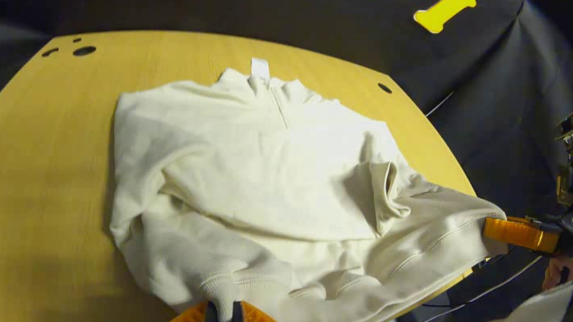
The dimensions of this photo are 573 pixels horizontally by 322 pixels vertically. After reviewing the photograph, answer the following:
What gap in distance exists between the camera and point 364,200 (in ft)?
1.137

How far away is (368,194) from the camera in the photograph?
0.349 m

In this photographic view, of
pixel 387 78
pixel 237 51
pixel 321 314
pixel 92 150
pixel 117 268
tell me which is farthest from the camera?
pixel 387 78

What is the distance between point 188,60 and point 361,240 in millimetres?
489

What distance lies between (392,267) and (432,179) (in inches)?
14.96

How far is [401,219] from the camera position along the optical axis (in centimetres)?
32.5

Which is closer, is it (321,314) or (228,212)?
(321,314)

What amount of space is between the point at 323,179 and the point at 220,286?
25.8 cm

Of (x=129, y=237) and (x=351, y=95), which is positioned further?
(x=351, y=95)

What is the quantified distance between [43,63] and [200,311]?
2.081 ft

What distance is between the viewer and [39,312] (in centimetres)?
11.9

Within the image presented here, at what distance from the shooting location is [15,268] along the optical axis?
13.2 cm

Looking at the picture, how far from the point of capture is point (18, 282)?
0.124 metres

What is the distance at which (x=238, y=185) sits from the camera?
0.878 feet

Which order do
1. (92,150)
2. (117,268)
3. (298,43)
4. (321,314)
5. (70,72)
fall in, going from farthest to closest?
1. (298,43)
2. (70,72)
3. (92,150)
4. (117,268)
5. (321,314)

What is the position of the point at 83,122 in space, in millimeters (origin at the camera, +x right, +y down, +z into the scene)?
(-289, -77, 289)

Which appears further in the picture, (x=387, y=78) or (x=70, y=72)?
(x=387, y=78)

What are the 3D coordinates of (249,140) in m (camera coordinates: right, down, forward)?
(-0.053, -0.034, 0.366)

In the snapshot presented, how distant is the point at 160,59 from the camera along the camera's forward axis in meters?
0.452

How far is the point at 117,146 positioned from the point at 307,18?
61.6 centimetres

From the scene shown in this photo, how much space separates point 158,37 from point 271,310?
0.671m

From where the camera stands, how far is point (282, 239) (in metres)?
0.263

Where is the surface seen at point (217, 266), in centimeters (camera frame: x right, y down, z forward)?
(-3.9, 7.1, 13.7)
